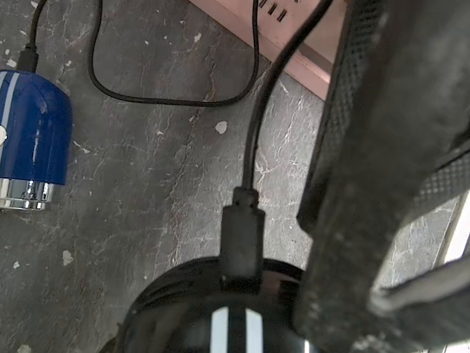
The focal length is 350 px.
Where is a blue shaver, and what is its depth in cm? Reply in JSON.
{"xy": [7, 162], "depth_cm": 16.9}
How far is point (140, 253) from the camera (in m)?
0.198
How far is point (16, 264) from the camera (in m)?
0.193
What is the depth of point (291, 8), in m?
0.195
